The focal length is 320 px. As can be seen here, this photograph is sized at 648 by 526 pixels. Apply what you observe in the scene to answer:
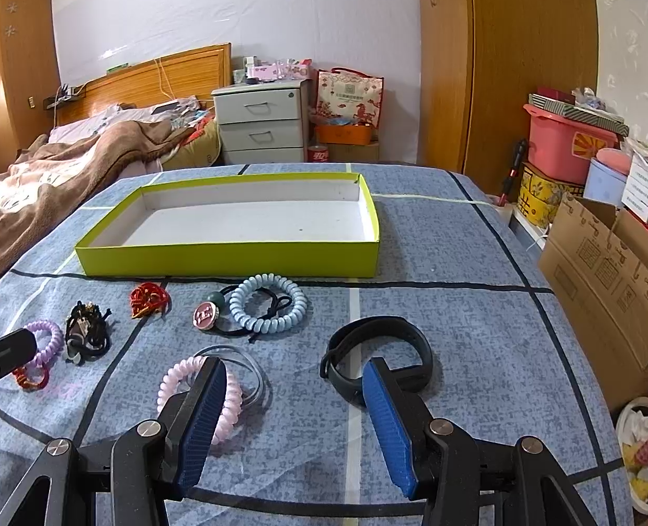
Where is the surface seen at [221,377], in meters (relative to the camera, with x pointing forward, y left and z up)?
(0.103, 0.035, -0.040)

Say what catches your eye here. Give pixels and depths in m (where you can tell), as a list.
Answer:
- round pink metal charm [206,314]: 0.203 m
- black rubber wristband [376,352]
- light blue spiral coil bracelet [269,303]
- pale pink spiral coil bracelet [185,384]
- white floor [242,220]: 0.326 m

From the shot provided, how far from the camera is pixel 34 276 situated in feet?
0.822

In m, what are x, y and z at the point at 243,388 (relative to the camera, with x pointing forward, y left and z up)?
(0.168, 0.044, -0.071)

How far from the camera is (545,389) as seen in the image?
0.157 m

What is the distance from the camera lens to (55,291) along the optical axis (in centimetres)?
23.0

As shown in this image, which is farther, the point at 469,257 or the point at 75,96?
the point at 75,96

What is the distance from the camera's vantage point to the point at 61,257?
27.9 cm

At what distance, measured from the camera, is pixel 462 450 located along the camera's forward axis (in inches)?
2.60

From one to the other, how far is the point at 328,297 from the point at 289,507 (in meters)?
0.145

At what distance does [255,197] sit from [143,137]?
100.5cm

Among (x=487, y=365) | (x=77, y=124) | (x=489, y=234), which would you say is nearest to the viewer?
(x=487, y=365)

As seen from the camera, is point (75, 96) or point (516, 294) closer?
point (516, 294)

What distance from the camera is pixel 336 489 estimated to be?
0.394 feet

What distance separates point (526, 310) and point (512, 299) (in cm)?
1.5

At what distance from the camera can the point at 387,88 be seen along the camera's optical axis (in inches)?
62.23

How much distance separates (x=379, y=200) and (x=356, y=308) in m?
0.180

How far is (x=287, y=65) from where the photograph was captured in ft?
4.665
